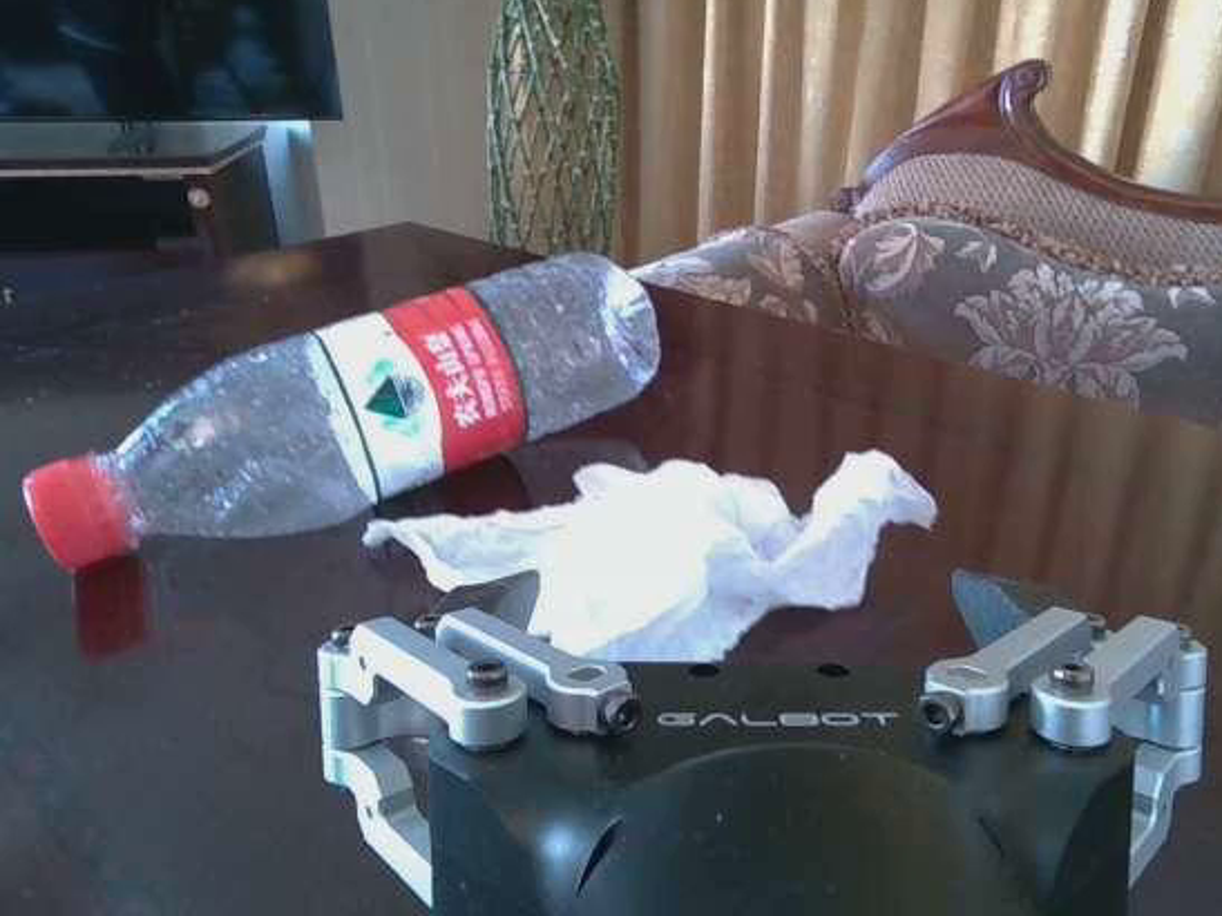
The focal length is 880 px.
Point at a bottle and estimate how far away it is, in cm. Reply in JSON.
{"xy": [320, 423], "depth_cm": 28.4}
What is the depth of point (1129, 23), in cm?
181.6
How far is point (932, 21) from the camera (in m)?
2.08
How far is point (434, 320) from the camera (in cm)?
30.5
